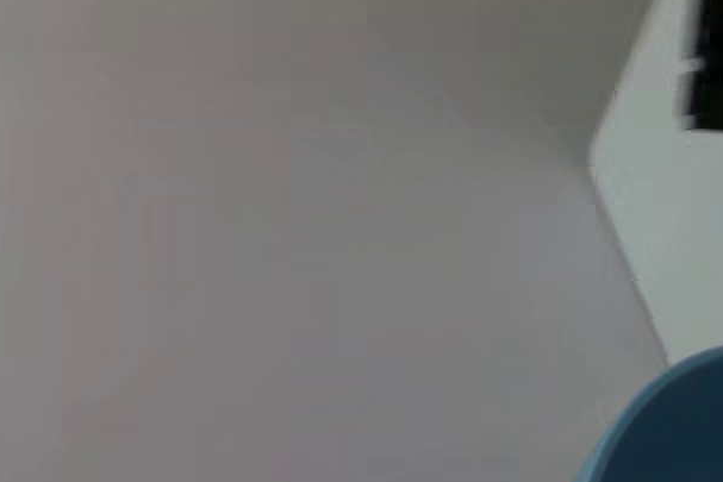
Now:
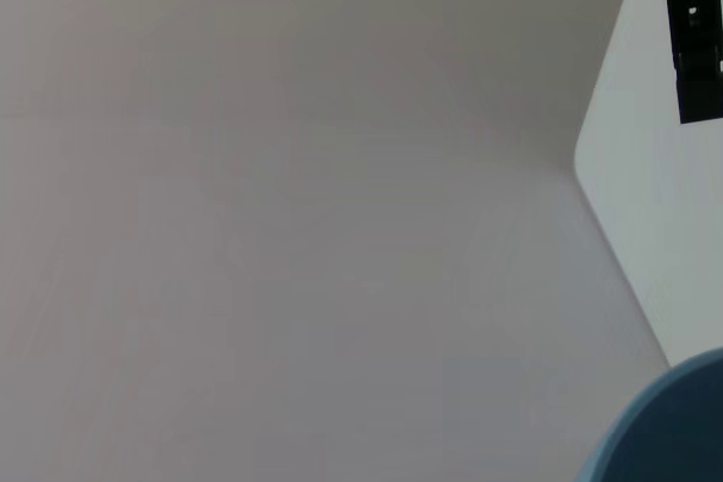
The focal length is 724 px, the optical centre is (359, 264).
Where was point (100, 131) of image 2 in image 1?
[106, 69]
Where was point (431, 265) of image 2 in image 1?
[437, 244]
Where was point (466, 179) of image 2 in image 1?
[478, 161]
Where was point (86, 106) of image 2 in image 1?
[93, 41]
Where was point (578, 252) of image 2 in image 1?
[586, 247]
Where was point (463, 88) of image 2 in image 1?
[483, 69]
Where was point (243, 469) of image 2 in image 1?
[230, 431]
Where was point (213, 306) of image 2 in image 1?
[211, 261]
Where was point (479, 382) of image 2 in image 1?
[478, 367]
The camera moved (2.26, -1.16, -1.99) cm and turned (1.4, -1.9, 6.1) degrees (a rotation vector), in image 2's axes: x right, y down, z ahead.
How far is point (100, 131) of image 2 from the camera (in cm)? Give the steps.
Match in image 1: (106, 69)
Lens distortion: small
Without the rotation = (106, 69) rotated by (-1.4, 1.9, -6.1) degrees = (116, 116)
Disparity in x = 116 - 100 = 16 px
Pixels from centre = 116 - 359 = -243 px
Depth = (focal length * move right - pixels from centre * move ahead) / disparity = (724 * 2.26 - (-243) * (-1.99)) / 16 = (1636.24 - 483.57) / 16 = 1152.67 / 16 = 72.0 cm
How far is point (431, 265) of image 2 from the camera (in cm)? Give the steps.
Match in image 1: (437, 244)
Lens distortion: small
Without the rotation = (437, 244) rotated by (-1.4, 1.9, -6.1) degrees = (460, 252)
Disparity in x = 460 - 431 = 29 px
Pixels from centre = 460 - 359 = 101 px
Depth = (focal length * move right - pixels from centre * move ahead) / disparity = (724 * 2.26 - 101 * (-1.99)) / 29 = (1636.24 - (-200.99)) / 29 = 1837.23 / 29 = 63.4 cm
